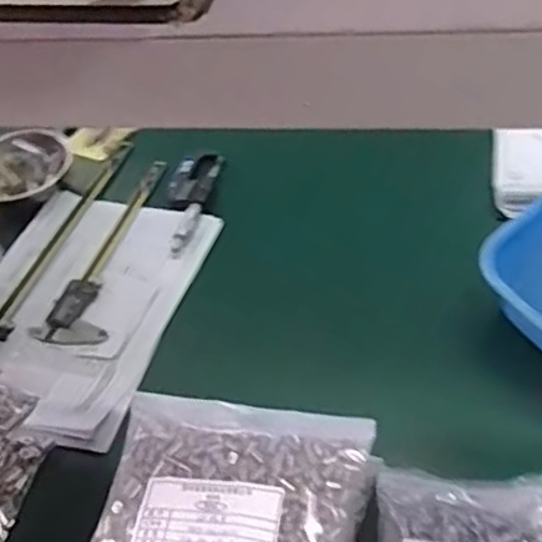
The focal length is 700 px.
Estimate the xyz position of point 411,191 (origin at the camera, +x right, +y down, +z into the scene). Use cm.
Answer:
(16.8, -9.5, 82.6)

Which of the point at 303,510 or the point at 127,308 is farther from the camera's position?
the point at 127,308

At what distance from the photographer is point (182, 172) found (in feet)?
2.865

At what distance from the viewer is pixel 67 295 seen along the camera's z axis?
2.480 feet

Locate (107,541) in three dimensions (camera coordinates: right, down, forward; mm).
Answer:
(-112, 187, 504)

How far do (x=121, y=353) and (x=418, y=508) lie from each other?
1.097 feet

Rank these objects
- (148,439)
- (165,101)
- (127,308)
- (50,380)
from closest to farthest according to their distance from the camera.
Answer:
(165,101)
(148,439)
(50,380)
(127,308)

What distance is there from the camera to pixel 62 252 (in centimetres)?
82.0

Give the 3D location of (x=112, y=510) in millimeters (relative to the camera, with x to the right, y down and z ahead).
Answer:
(-111, 168, 511)

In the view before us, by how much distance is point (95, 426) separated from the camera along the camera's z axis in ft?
2.132

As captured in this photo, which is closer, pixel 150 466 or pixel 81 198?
pixel 150 466

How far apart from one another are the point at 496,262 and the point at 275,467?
29.1 centimetres

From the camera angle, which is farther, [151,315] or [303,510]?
[151,315]

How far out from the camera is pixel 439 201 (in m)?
0.806

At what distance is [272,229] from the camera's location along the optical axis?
80.5 cm

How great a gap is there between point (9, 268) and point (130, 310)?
162 millimetres

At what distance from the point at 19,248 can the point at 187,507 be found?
1.448 ft

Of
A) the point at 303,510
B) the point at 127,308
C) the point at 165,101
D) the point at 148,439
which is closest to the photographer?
the point at 165,101

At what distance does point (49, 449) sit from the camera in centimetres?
63.6

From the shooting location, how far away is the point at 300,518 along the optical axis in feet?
1.580

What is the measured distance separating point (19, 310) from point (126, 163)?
0.811 feet

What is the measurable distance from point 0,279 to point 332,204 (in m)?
0.381

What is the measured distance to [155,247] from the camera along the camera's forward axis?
0.793 metres
